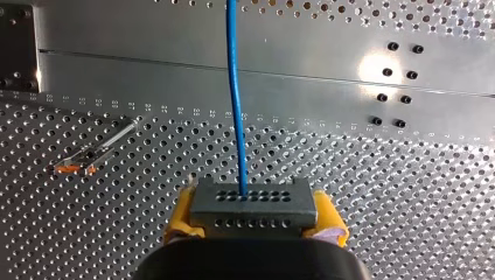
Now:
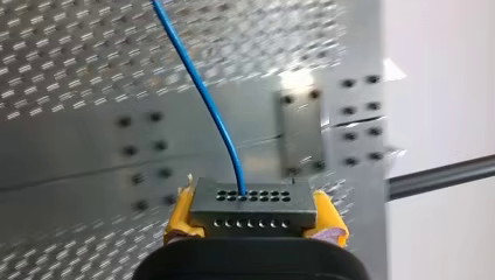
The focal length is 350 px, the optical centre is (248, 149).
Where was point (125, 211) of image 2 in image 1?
[359, 122]
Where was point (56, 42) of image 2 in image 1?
out of view
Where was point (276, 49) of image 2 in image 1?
out of view
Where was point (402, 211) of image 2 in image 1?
out of view
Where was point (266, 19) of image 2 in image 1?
out of view
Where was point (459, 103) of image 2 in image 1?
out of view
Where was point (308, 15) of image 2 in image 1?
out of view
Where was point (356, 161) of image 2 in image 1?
out of view
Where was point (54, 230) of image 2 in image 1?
[302, 120]
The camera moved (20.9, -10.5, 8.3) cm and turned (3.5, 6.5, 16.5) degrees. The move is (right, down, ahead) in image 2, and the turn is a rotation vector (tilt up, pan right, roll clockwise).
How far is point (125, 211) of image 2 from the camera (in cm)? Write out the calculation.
Same point in image 1: (359, 122)
Lens distortion: small
Corrected for the turn = (359, 122) rotated by (-3.5, -6.5, -16.5) degrees = (308, 120)
Disparity in x = 308 − 125 = 183 px
Pixels from centre = 308 − 248 = 60 px
Depth = (focal length × move right − pixels from centre × move ahead) / disparity = (350 × 20.9 − 60 × 8.3) / 183 = (7315 − 498) / 183 = 6817 / 183 = 37.3 cm
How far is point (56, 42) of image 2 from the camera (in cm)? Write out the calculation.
Same point in image 1: out of view, so can't triangulate
Estimated depth ≈ 33.0 cm
